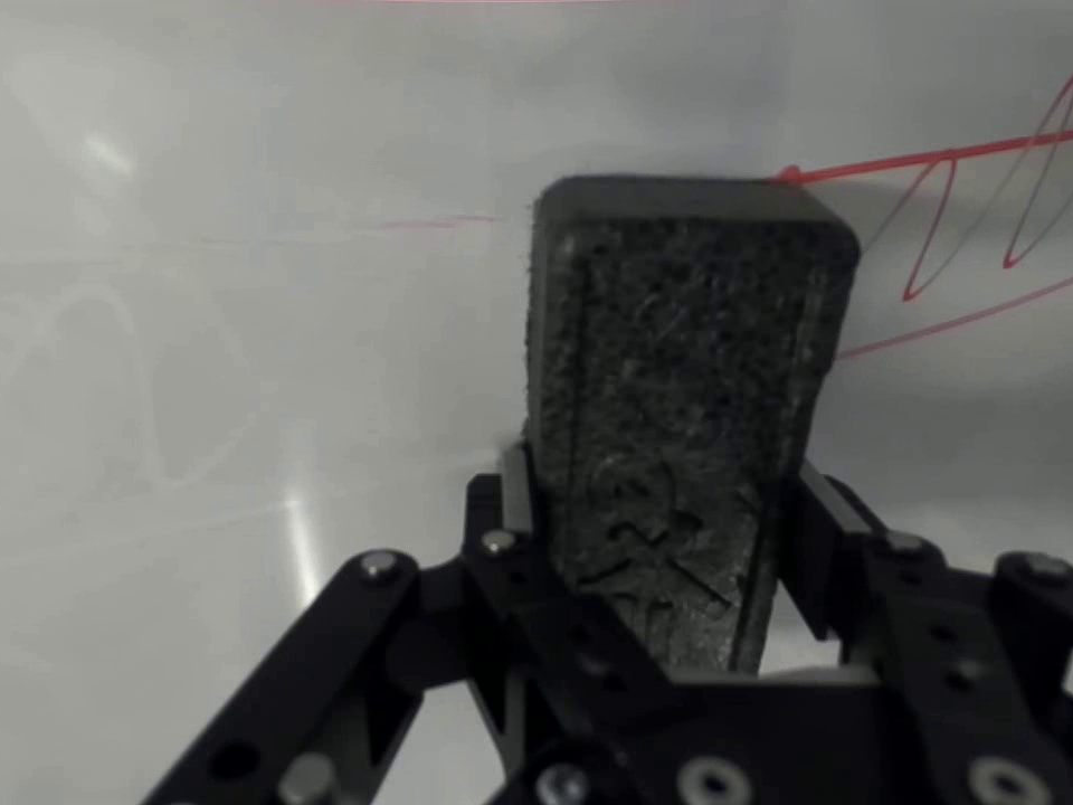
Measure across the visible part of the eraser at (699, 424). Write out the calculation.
Physical span ≈ 5.2 cm
Endpoints: (529, 414), (808, 431)
Span in the image = √((808 - 529)² + (431 - 414)²) = 280 px
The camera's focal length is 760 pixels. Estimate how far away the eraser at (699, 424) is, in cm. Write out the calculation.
Distance = focal length × physical span / span in the image = 760 × 5.2 / 280 = 14.1 cm
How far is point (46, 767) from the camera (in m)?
0.158
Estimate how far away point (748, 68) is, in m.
0.152
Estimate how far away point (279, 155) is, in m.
0.131
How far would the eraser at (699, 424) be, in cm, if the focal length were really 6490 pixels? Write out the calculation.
Distance = focal length × physical span / span in the image = 6490 × 5.2 / 280 = 120.5 cm
